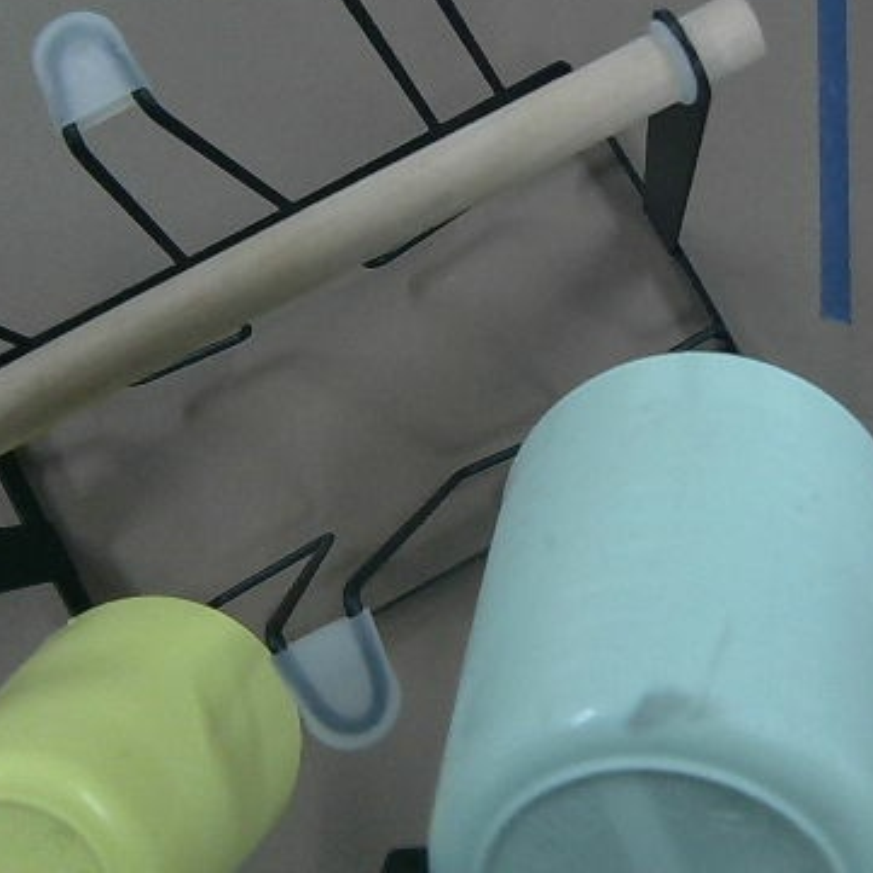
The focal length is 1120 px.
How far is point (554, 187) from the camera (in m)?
0.387
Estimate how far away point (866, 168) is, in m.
0.388
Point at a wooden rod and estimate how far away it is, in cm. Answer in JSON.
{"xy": [1, 412], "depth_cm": 20.3}
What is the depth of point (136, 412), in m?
0.378
